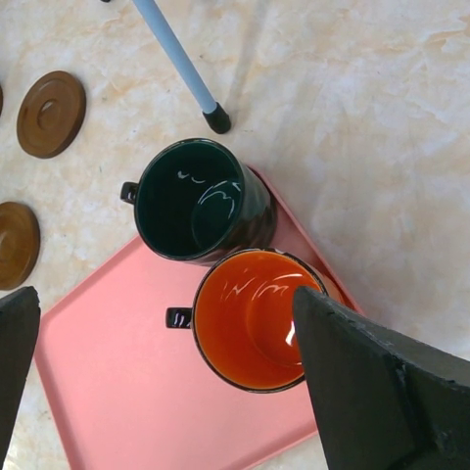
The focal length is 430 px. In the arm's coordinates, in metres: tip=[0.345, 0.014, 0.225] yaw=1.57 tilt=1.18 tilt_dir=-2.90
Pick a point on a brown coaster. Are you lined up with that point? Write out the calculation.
Brown coaster: pixel (53, 107)
Where the gripper would land if lowered straight down: (305, 323)
Offset right in the image ~ -0.281 m
Offset up in the image ~ 0.265 m
Image right, in the arm's axes = (cos(yaw), sin(yaw)) = (cos(1.57), sin(1.57)) = (0.001, 1.000)
Image up, in the arm's axes = (-sin(yaw), cos(yaw)) = (-1.000, 0.001)
Move = offset right * image right + offset up * image up = -0.281 * (0.001, 1.000) + 0.265 * (-1.000, 0.001) = (-0.265, -0.281) m
New position = tip + move = (0.345, 0.014) + (-0.265, -0.281) = (0.080, -0.267) m
Distance to move = sqrt((-0.265)**2 + (-0.281)**2) = 0.386 m
Lined up (within 0.02 m)? 0.386 >= 0.02, so no
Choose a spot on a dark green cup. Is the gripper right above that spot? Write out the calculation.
Dark green cup: pixel (201, 198)
Where the gripper would land if lowered straight down: (305, 323)
Offset right in the image ~ -0.077 m
Offset up in the image ~ 0.109 m
Image right, in the arm's axes = (cos(yaw), sin(yaw)) = (cos(1.57), sin(1.57)) = (0.001, 1.000)
Image up, in the arm's axes = (-sin(yaw), cos(yaw)) = (-1.000, 0.001)
Move = offset right * image right + offset up * image up = -0.077 * (0.001, 1.000) + 0.109 * (-1.000, 0.001) = (-0.109, -0.077) m
New position = tip + move = (0.345, 0.014) + (-0.109, -0.077) = (0.236, -0.063) m
Distance to move = sqrt((-0.109)**2 + (-0.077)**2) = 0.133 m
Lined up (within 0.02 m)? 0.133 >= 0.02, so no
